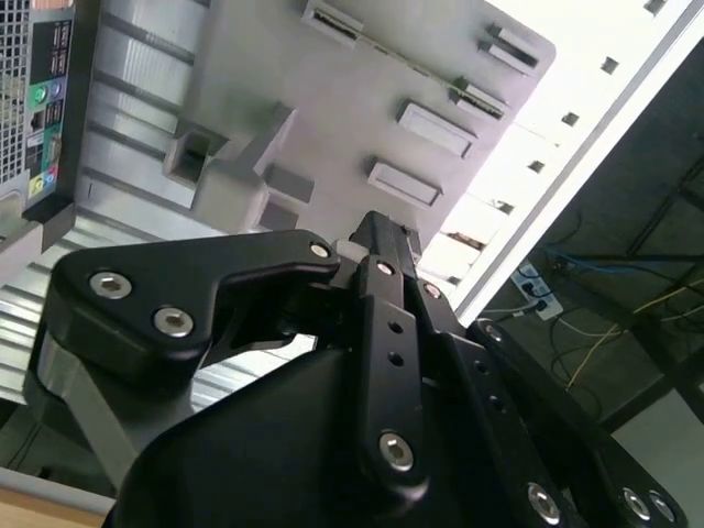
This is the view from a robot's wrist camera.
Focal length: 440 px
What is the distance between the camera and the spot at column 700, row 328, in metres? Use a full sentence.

Looking through the camera, the spot at column 700, row 328 is about 1.422 metres away.

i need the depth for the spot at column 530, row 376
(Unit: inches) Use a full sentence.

Relative to the camera, the spot at column 530, row 376 sits at a depth of 4.3 inches.

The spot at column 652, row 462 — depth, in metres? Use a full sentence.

The spot at column 652, row 462 sits 1.547 metres from the camera.

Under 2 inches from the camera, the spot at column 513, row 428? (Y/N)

N

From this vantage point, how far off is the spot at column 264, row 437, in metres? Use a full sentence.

The spot at column 264, row 437 appears at a camera distance of 0.066 metres.

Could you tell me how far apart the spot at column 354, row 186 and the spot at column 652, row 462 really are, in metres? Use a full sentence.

The estimated distance from the spot at column 652, row 462 to the spot at column 354, row 186 is 1.801 metres.

